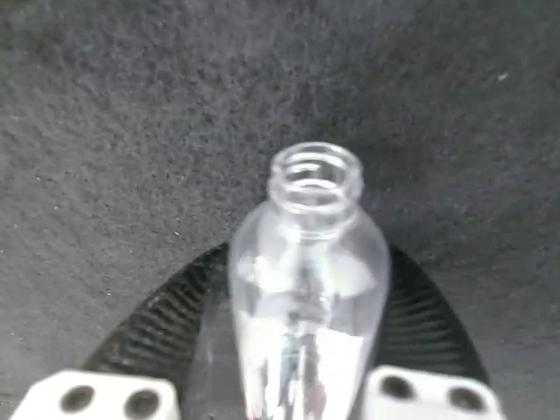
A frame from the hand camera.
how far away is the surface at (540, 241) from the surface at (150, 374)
approximately 10.3 cm
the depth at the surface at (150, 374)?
approximately 8.1 cm
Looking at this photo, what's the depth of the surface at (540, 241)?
approximately 10.7 cm
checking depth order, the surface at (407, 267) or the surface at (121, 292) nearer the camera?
the surface at (407, 267)
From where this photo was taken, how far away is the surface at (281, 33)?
approximately 8.7 cm
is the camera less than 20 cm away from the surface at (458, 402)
yes
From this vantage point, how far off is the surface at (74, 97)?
approximately 11.0 cm
